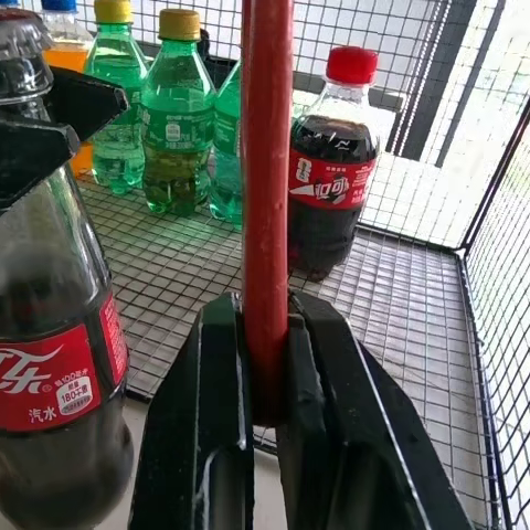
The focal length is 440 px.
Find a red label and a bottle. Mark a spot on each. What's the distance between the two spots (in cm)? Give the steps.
Red label: pixel (322, 184), depth ~ 27.3 cm
Bottle: pixel (335, 144), depth ~ 26.5 cm
Difference in the image plane ~ 2.4 cm
Depth difference = 27.3 - 26.5 = 0.8 cm
Total distance = sqrt(difference in the image plane**2 + depth difference**2) = sqrt(2.4**2 + 0.8**2) = 2.5 cm
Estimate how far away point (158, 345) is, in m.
0.257
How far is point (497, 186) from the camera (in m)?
0.334
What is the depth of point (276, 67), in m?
0.064
